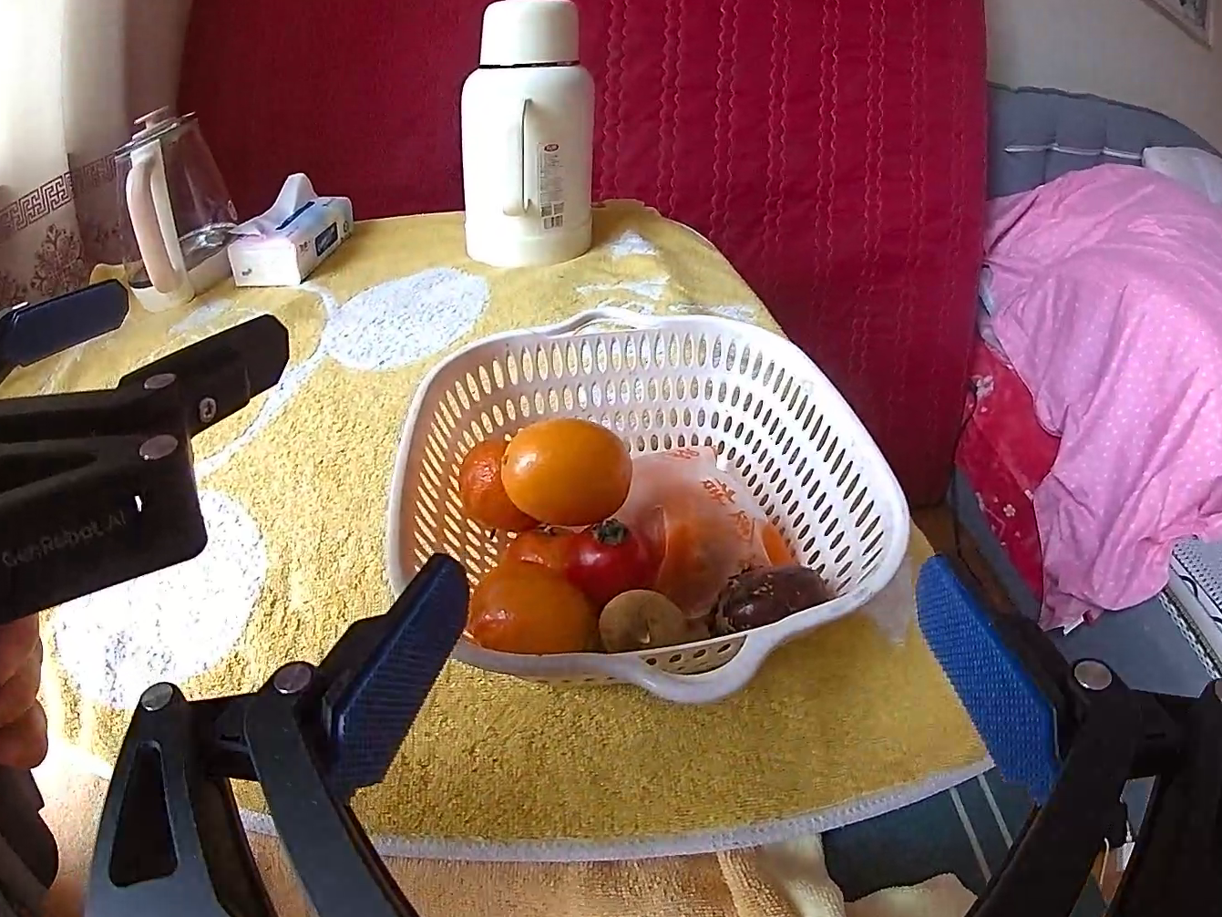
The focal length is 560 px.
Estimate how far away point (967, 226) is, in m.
1.04
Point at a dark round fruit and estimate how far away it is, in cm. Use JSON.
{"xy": [767, 594], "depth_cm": 16.6}
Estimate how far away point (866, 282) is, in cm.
105.4
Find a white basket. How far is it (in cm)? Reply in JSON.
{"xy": [813, 398], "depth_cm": 23.0}
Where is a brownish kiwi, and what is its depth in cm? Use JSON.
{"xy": [640, 622], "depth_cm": 15.8}
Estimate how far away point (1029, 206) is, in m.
1.16
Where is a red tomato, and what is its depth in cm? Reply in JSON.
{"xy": [608, 562], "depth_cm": 17.5}
